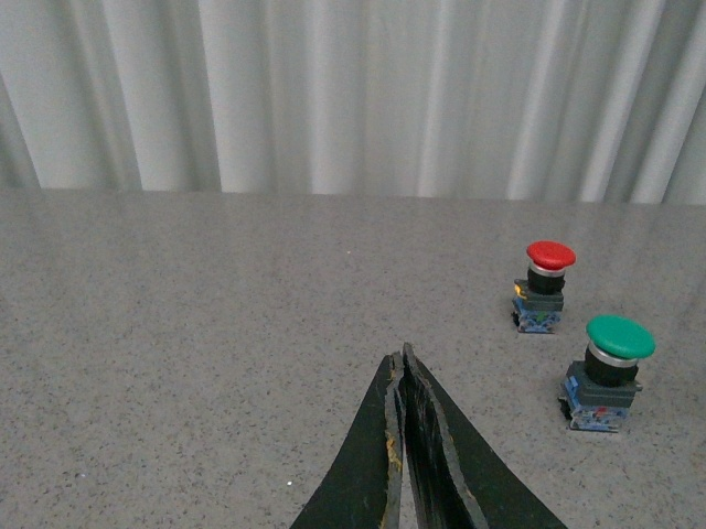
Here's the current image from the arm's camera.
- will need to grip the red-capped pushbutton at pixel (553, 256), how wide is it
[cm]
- 3.6cm
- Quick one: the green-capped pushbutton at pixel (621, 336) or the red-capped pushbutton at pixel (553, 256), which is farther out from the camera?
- The red-capped pushbutton
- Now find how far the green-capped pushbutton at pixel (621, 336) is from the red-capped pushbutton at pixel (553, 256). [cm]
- 10.2cm
